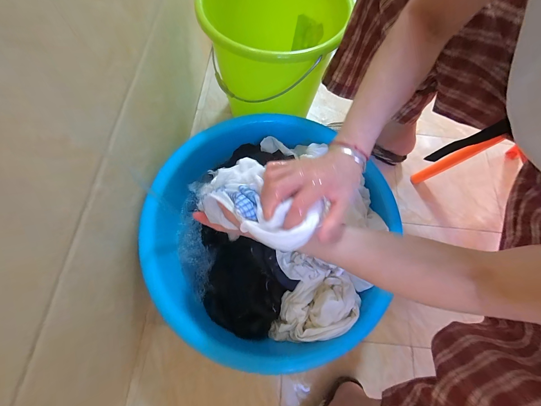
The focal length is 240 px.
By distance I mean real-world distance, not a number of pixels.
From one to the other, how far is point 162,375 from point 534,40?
77.0 cm

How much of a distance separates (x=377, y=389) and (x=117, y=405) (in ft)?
1.75

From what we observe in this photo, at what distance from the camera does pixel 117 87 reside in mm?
366

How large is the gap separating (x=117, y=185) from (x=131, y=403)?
18.19 inches

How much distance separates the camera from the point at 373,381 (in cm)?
52.8

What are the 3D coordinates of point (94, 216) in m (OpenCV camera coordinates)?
(-0.256, 0.019, 0.349)

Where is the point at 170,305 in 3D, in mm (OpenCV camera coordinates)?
(-186, 190, 447)

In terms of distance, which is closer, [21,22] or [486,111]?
[21,22]

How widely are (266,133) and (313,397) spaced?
59.7 centimetres

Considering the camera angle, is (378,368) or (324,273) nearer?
(324,273)

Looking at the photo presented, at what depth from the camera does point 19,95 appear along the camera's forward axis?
0.769ft

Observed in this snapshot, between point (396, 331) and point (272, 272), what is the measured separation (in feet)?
1.21

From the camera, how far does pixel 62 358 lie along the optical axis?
0.34 m

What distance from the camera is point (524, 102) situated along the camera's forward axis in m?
0.20

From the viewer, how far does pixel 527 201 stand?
364 mm

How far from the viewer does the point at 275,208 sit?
0.27 m

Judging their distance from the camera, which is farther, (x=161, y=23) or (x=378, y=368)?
(x=378, y=368)

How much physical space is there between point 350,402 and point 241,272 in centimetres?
31.1

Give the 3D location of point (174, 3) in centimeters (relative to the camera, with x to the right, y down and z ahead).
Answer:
(-21.1, -43.8, 52.4)

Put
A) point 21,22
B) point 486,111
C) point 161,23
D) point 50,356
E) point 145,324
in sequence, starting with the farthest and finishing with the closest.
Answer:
point 145,324 > point 161,23 > point 486,111 > point 50,356 > point 21,22

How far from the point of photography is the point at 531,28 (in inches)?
7.85

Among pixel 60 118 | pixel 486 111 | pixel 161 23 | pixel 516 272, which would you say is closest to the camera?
pixel 516 272

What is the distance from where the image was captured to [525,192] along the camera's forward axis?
0.39 metres
